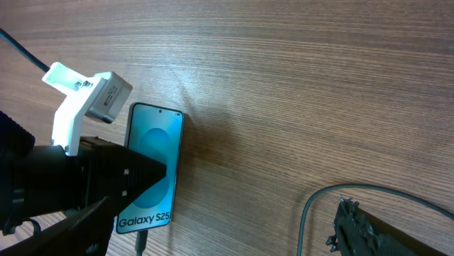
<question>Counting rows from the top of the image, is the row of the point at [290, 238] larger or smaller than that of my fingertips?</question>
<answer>larger</answer>
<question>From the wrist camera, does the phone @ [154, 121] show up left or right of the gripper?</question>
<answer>left</answer>
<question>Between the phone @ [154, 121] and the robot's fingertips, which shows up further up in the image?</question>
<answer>the phone @ [154, 121]</answer>
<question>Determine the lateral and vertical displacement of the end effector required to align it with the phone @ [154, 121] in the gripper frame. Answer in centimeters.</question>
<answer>left: 8.1 / down: 3.2</answer>
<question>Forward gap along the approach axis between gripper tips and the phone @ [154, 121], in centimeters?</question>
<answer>16.8</answer>
